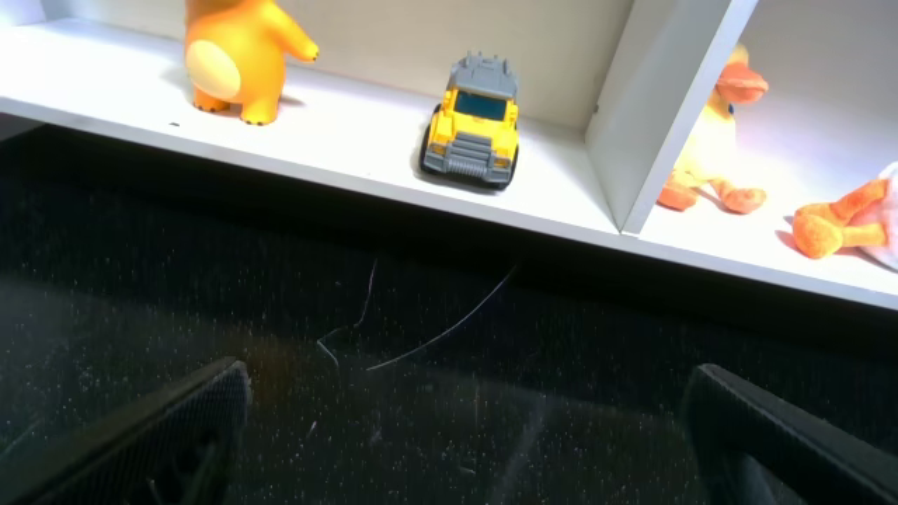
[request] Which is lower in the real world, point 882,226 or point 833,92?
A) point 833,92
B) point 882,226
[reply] B)
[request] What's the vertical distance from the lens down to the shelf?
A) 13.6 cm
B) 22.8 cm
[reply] A)
